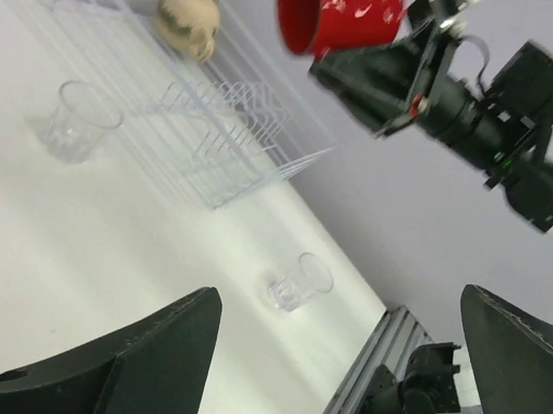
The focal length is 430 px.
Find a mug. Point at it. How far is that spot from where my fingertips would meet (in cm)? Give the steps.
Where the fingertips would meet: at (338, 297), depth ≈ 14.9 cm
Mug: at (324, 15), depth ≈ 32.3 cm
Ahead = object depth - fingertip depth = 32.3 - 14.9 = 17.4 cm
Right of the fingertips ≈ -1.0 cm
Down from the fingertips ≈ -19.2 cm
Distance = √(ahead² + right² + down²) = √(17.4² + (-1.0)² + (-19.2)²) = 25.9 cm
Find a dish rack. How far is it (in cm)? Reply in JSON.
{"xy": [185, 132], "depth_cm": 66.6}
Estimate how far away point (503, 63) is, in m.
0.694
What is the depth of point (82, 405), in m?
0.072
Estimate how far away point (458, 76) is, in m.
0.723
